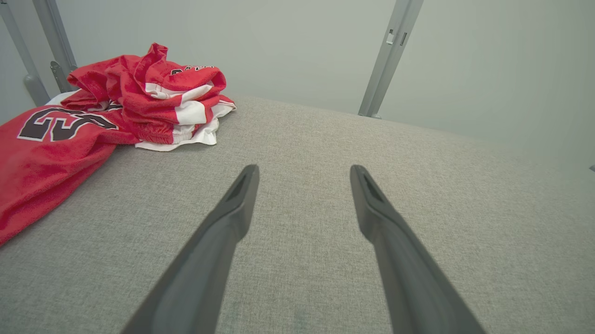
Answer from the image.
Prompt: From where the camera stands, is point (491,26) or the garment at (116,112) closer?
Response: garment at (116,112)

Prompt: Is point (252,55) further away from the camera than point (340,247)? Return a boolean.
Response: true

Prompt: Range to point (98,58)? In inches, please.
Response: 24.8

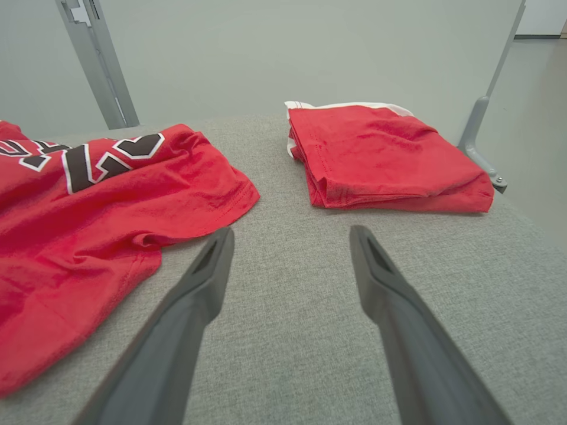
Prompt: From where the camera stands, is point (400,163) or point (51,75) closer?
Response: point (400,163)

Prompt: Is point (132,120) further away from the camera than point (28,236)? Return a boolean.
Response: true

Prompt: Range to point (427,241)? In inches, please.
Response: 9.5

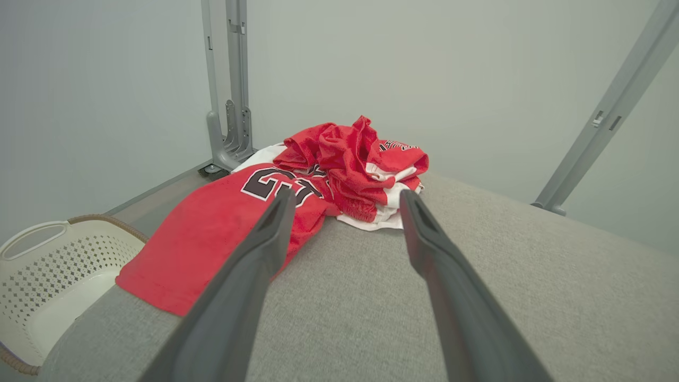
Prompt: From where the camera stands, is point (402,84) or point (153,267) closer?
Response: point (153,267)

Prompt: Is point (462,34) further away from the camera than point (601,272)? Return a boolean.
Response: true

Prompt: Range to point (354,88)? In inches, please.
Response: 26.5

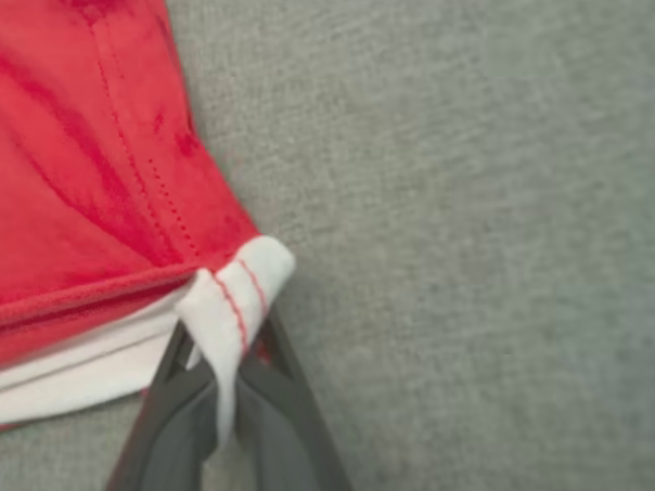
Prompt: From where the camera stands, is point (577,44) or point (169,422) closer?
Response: point (169,422)

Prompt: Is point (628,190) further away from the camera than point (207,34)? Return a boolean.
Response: false

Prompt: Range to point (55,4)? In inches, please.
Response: 5.5

